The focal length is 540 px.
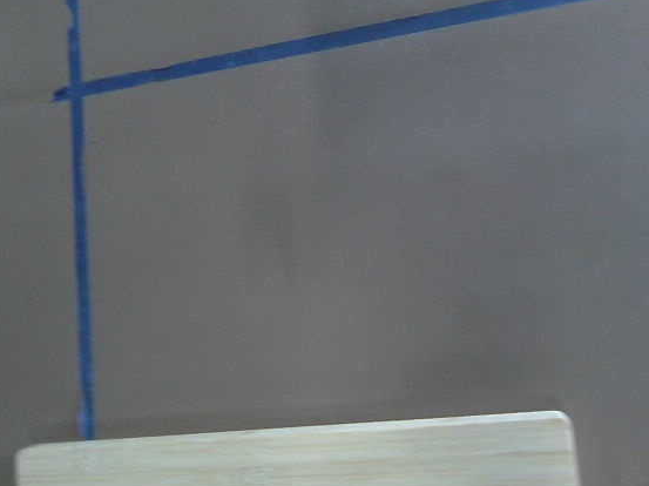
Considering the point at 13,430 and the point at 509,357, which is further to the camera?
the point at 13,430

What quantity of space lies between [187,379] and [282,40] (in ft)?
0.74

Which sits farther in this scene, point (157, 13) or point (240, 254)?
point (157, 13)

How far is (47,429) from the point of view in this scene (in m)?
0.37

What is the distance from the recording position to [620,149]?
30.0cm

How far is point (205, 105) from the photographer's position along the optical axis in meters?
0.36

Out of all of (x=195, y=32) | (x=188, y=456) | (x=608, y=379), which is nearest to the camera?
(x=608, y=379)

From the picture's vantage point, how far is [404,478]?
0.30m

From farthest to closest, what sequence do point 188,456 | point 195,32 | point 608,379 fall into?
point 195,32 → point 188,456 → point 608,379

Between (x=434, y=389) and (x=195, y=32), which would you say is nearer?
(x=434, y=389)

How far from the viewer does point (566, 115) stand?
1.007 ft

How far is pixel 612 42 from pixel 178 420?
34.3cm

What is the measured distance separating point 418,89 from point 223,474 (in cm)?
25.8

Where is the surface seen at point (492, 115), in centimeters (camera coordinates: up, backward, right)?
(7.4, -31.6, 9.8)

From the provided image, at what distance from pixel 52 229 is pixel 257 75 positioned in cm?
17.7

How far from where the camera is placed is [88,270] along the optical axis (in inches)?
14.51

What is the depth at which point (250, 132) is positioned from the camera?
0.35 m

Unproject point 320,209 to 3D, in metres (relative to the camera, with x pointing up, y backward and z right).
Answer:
(0.021, -0.336, -0.002)

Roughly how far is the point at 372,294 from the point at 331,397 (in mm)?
67

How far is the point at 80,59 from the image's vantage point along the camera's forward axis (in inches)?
14.97

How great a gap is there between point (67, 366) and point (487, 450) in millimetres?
274

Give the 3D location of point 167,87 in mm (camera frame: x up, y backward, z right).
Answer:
(104, -364, -105)

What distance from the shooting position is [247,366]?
13.38 inches
